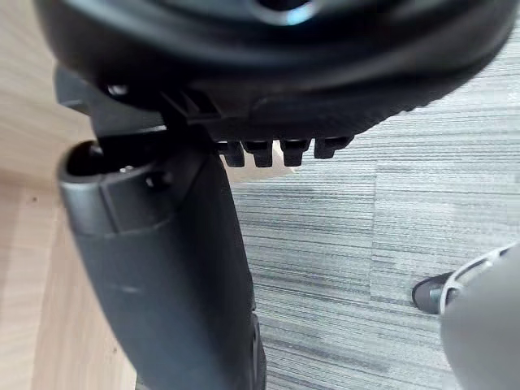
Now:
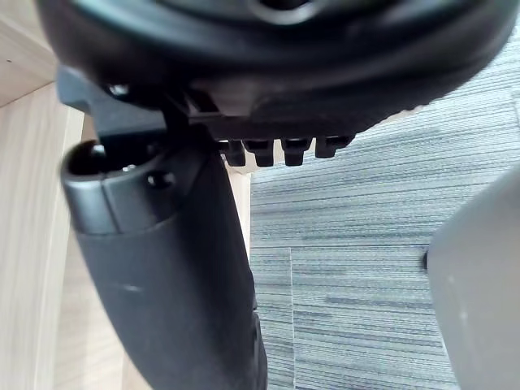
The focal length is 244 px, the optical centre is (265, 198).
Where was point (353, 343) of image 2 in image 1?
hidden
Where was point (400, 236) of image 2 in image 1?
[267, 277]
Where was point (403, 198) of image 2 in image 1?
[275, 245]
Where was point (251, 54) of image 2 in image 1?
on the gripper
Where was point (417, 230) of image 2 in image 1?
[280, 275]
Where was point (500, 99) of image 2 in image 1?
[367, 171]
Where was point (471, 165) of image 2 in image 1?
[331, 226]
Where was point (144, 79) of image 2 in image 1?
on the gripper
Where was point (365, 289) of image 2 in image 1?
hidden
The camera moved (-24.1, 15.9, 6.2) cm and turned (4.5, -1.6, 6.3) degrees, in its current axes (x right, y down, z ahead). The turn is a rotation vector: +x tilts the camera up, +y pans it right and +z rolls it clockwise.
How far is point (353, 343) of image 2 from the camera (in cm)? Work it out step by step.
In image 1: hidden, so can't triangulate
Depth by eye ~ 51.8 cm
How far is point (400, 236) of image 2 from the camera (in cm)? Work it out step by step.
In image 1: (267, 277)
Lens distortion: small
Without the rotation = (267, 277) rotated by (-4.5, 1.6, -6.3) degrees = (284, 298)
Disparity in x = 284 - 400 = -116 px
Pixels from centre = 284 - 265 = 19 px
Depth = (focal length * move right - pixels from centre * move ahead) / disparity = (244 * (-24.1) - 19 * 6.2) / (-116) = (-5880.4 - 117.8) / (-116) = -5998.2 / (-116) = 51.7 cm
